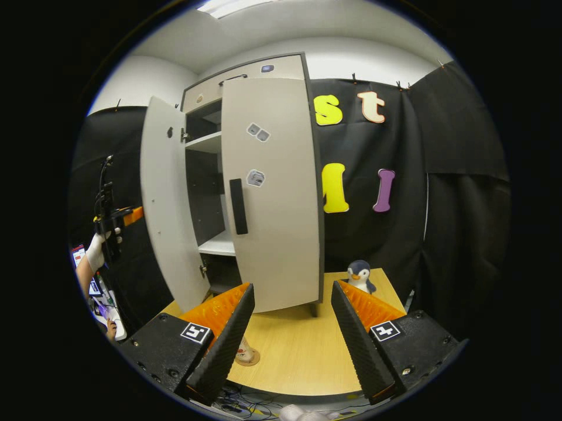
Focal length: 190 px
the surface at (x=335, y=207) z-depth:
1026 millimeters.
3D dist the surface at (x=182, y=270) to the surface at (x=256, y=125):
588 millimeters.
distance from camera to the surface at (x=424, y=251):
1089 millimeters.
depth at the surface at (x=192, y=94):
539 millimeters.
range the surface at (x=259, y=189) to the surface at (x=424, y=251):
1399 millimeters.
distance camera to the surface at (x=259, y=189):
467 millimeters.
farther target (the surface at (x=384, y=209), the surface at (x=182, y=270)):
The surface at (x=384, y=209).
